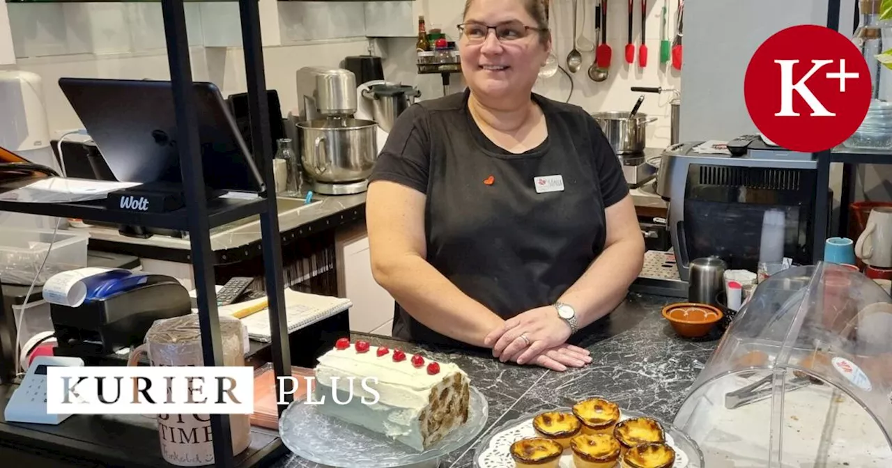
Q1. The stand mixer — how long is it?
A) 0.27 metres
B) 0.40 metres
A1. B

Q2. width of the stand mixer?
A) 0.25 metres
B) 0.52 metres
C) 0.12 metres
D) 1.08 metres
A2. A

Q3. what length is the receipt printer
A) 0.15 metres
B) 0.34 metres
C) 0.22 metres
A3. C

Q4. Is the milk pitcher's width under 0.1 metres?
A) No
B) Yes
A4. A

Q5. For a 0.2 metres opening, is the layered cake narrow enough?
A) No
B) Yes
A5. B

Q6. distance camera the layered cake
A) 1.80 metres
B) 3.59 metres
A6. A

